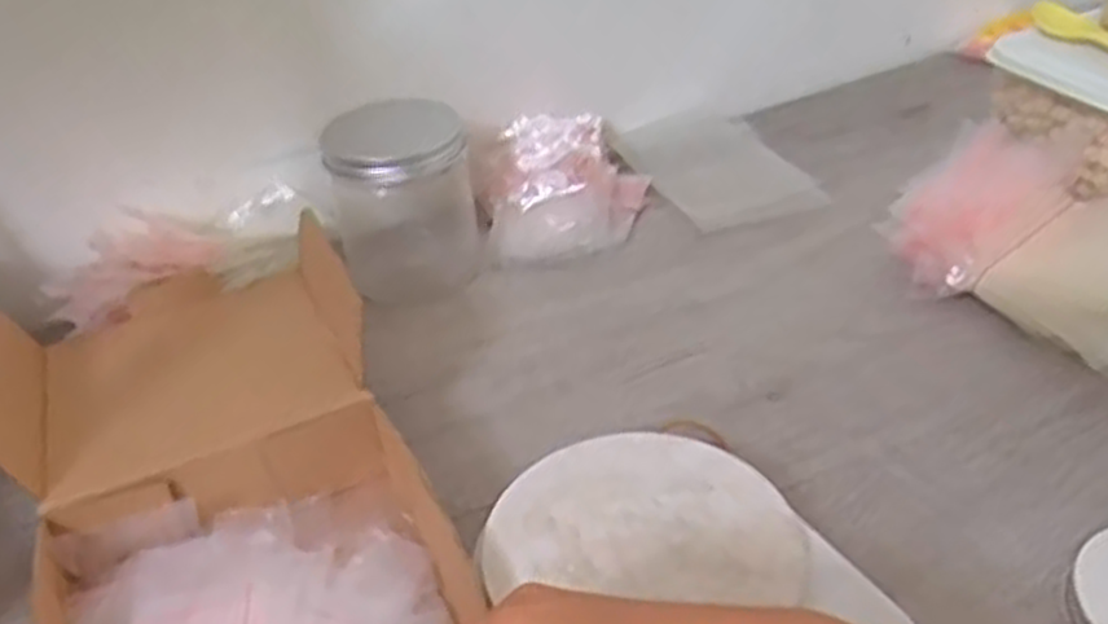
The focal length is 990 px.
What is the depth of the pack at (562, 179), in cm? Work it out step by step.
Opposite edges: (474, 183), (651, 183)
Actual size ≈ 12.5 cm
Size in pixels = 651 - 474 = 177 px
Distance from the camera = focal length × actual size / size in pixels = 990 × 12.5 / 177 = 69.9 cm
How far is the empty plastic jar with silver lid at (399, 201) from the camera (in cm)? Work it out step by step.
Opposite edges: (383, 101), (423, 299)
Actual size ≈ 13.1 cm
Size in pixels = √((423 - 383)² + (299 - 101)²) = 202 px
Distance from the camera = focal length × actual size / size in pixels = 990 × 13.1 / 202 = 64.2 cm
